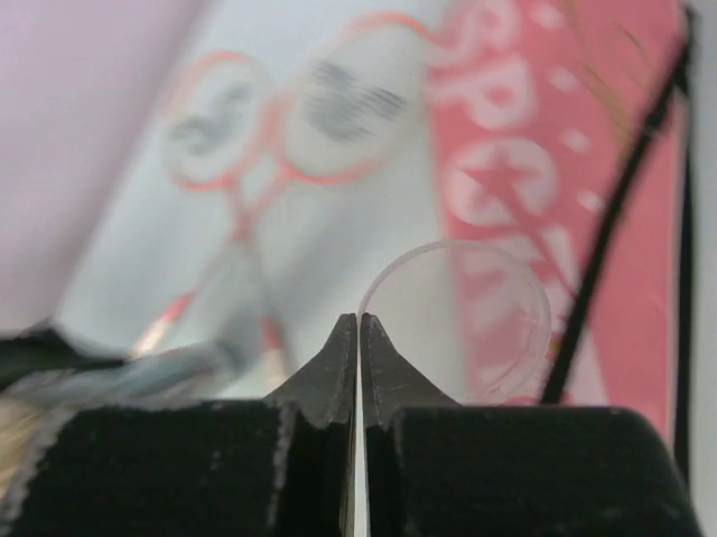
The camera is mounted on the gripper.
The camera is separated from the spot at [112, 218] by 0.71 meters.
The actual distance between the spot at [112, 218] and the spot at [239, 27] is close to 0.36 meters.
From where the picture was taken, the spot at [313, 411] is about 0.07 meters away.
